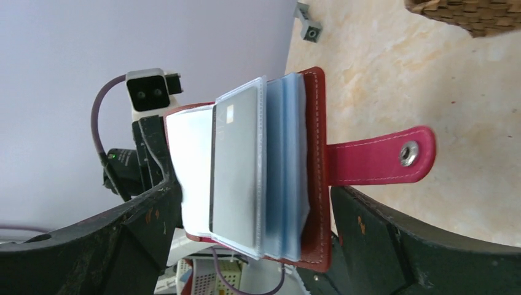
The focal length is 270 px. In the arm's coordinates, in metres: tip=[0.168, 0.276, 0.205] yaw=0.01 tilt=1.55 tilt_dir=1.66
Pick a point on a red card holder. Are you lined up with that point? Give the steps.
Red card holder: pixel (362, 162)
Going straight down, the gripper lands at: (503, 221)
Offset right in the image ~ 0.048 m (as if seen from straight overhead; perspective puts the point's pixel left of the landing spot)
Offset up in the image ~ -0.007 m (as if seen from straight overhead; perspective puts the point's pixel above the landing spot)
Image right, in the arm's axes = (cos(yaw), sin(yaw)) = (cos(0.01), sin(0.01)) = (1.000, 0.010)
Image up, in the arm's axes = (-sin(yaw), cos(yaw)) = (-0.010, 1.000)
Move = offset right * image right + offset up * image up = 0.048 * (1.000, 0.010) + (-0.007) * (-0.010, 1.000) = (0.048, -0.007) m
New position = tip + move = (0.168, 0.276) + (0.048, -0.007) = (0.216, 0.269) m
Distance to move = sqrt(0.048**2 + (-0.007)**2) = 0.049 m
Lined up (within 0.02 m)? 0.049 >= 0.02, so no
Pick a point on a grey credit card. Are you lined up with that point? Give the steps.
Grey credit card: pixel (236, 157)
Going straight down, the gripper lands at: (503, 221)
Offset right in the image ~ 0.008 m (as if seen from straight overhead; perspective puts the point's pixel left of the landing spot)
Offset up in the image ~ 0.011 m
Image right, in the arm's axes = (cos(yaw), sin(yaw)) = (cos(0.01), sin(0.01)) = (1.000, 0.010)
Image up, in the arm's axes = (-sin(yaw), cos(yaw)) = (-0.010, 1.000)
Move = offset right * image right + offset up * image up = 0.008 * (1.000, 0.010) + 0.011 * (-0.010, 1.000) = (0.008, 0.011) m
New position = tip + move = (0.168, 0.276) + (0.008, 0.011) = (0.176, 0.287) m
Distance to move = sqrt(0.008**2 + 0.011**2) = 0.014 m
Lined up (within 0.02 m)? 0.014 < 0.02, so yes
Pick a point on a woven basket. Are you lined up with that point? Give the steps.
Woven basket: pixel (489, 18)
Going straight down, the gripper lands at: (503, 221)
Offset right in the image ~ 0.082 m (as if seen from straight overhead; perspective puts the point's pixel left of the landing spot)
Offset up in the image ~ 0.118 m
Image right, in the arm's axes = (cos(yaw), sin(yaw)) = (cos(0.01), sin(0.01)) = (1.000, 0.010)
Image up, in the arm's axes = (-sin(yaw), cos(yaw)) = (-0.010, 1.000)
Move = offset right * image right + offset up * image up = 0.082 * (1.000, 0.010) + 0.118 * (-0.010, 1.000) = (0.081, 0.119) m
New position = tip + move = (0.168, 0.276) + (0.081, 0.119) = (0.249, 0.395) m
Distance to move = sqrt(0.081**2 + 0.119**2) = 0.144 m
Lined up (within 0.02 m)? 0.144 >= 0.02, so no
